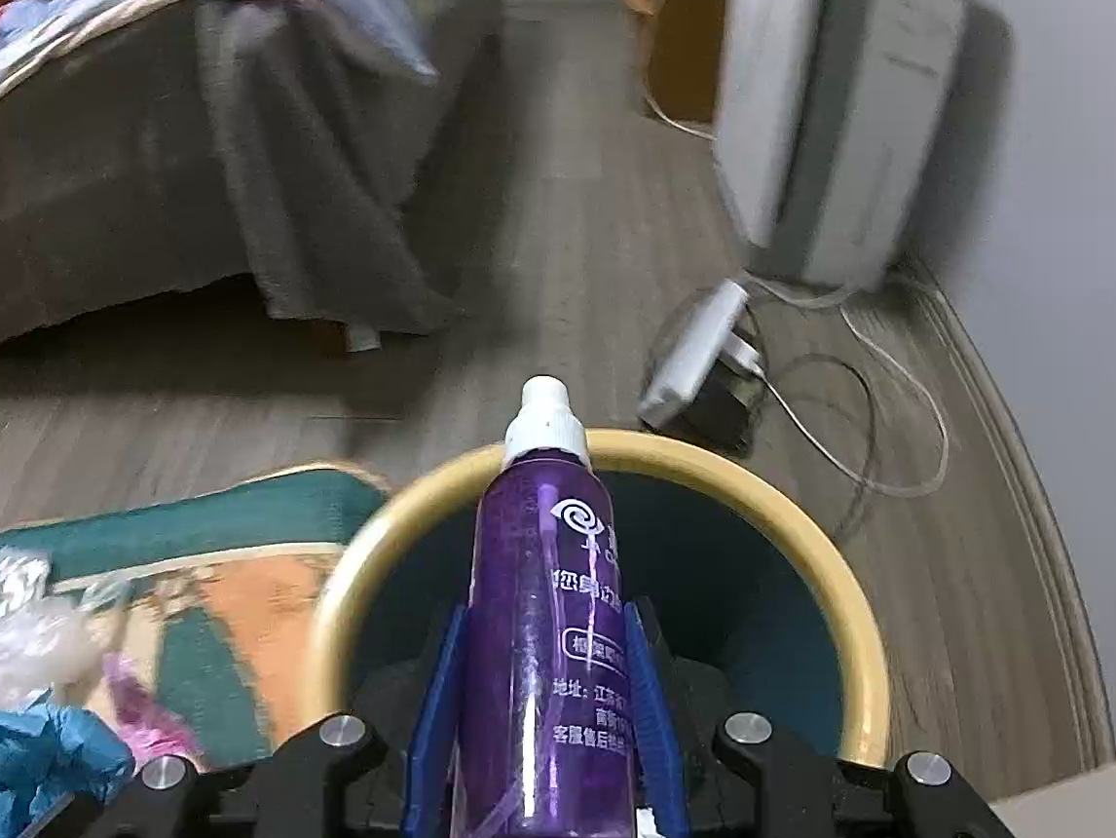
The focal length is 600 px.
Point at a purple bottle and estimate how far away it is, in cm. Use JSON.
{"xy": [544, 744], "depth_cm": 9.3}
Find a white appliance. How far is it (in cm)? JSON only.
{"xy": [864, 19], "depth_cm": 48.9}
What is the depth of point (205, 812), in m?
0.063
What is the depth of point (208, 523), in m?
0.303
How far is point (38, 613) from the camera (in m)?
0.241
